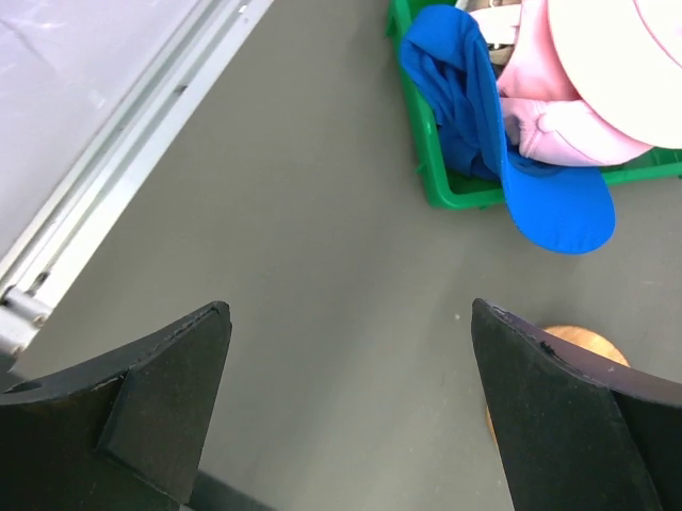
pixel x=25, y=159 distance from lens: 35.1 cm
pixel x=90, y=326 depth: 34.9 cm
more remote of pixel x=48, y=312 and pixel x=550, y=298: pixel x=550, y=298
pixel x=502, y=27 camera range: 32.3 cm
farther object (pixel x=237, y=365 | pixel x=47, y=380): pixel x=237, y=365
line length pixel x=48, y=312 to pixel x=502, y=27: 44.2 cm
